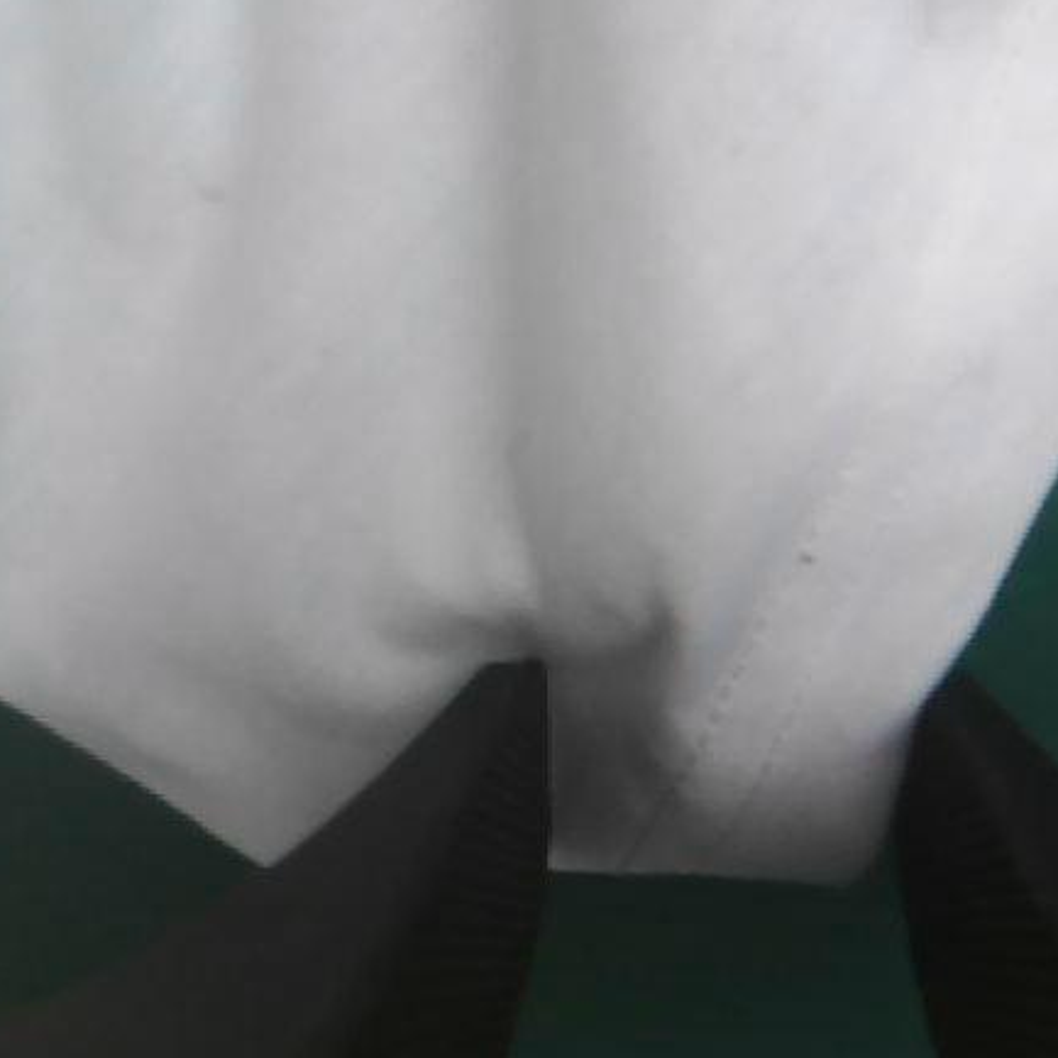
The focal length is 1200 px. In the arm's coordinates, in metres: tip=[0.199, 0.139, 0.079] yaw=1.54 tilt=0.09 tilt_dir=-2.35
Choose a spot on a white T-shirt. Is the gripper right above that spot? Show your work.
White T-shirt: pixel (624, 296)
Going straight down, the gripper lands at: (725, 753)
Offset right in the picture ≈ -0.009 m
Offset up in the picture ≈ 0.047 m
Picture right, in the arm's axes = (cos(yaw), sin(yaw)) = (cos(1.54), sin(1.54)) = (0.031, 1.000)
Picture up, in the arm's axes = (-sin(yaw), cos(yaw)) = (-1.000, 0.031)
Move = offset right × picture right + offset up × picture up = -0.009 × (0.031, 1.000) + 0.047 × (-1.000, 0.031) = (-0.047, -0.008) m
Target = tip + move = (0.199, 0.139) + (-0.047, -0.008) = (0.152, 0.131) m
Distance to move = √((-0.047)² + (-0.008)²) = 0.048 m
Lined up (within 0.02 m)? 0.048 ≥ 0.02, so no
